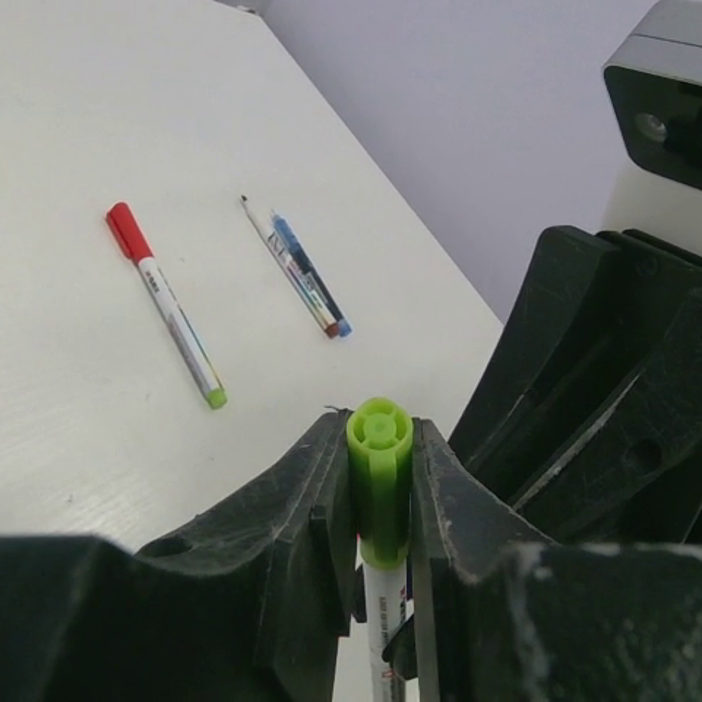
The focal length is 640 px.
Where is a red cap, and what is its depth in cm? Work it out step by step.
Position in the image: (122, 220)
Edges: (113, 206), (141, 260)
Size in pixels = √((141 − 113)² + (260 − 206)²) = 61 px
Actual size ≈ 3.7 cm
Distance from the camera = focal length × actual size / size in pixels = 640 × 3.7 / 61 = 38.8 cm
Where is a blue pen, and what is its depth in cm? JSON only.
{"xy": [280, 223], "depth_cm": 50.8}
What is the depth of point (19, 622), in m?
0.031
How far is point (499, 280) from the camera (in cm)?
75.3
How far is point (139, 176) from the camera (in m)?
0.422
